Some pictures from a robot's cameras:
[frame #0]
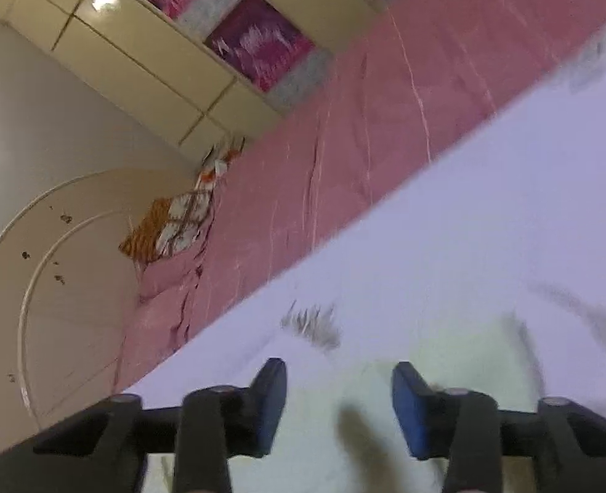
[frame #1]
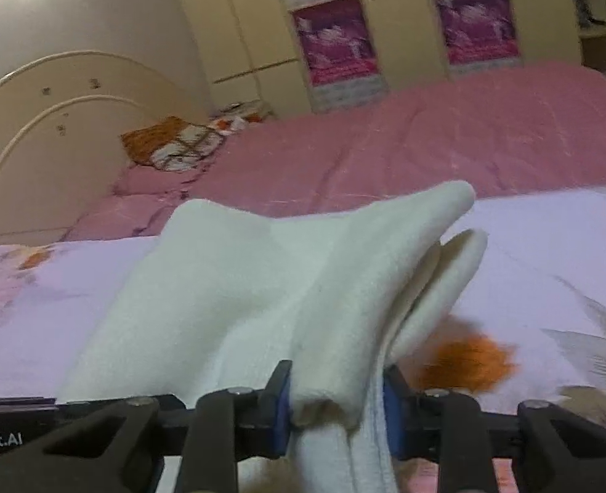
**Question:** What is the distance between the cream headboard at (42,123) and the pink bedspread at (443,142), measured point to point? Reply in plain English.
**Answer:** Around 1.347 meters.

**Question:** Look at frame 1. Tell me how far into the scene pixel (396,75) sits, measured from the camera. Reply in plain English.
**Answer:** It's about 2.319 meters away.

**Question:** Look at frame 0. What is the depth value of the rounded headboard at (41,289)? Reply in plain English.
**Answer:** The depth is 1.449 meters.

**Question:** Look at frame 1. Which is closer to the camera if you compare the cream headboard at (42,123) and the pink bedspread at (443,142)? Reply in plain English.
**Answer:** The pink bedspread is closer to the camera.

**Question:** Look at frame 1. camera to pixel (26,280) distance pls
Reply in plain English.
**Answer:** Around 0.553 meters.

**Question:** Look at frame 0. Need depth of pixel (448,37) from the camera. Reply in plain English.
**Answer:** It's 1.017 meters away.

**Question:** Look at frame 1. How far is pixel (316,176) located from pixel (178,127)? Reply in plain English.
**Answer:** roughly 0.960 meters

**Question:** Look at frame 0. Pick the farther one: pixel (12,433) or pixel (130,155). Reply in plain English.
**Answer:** Pixel (130,155) is further away.

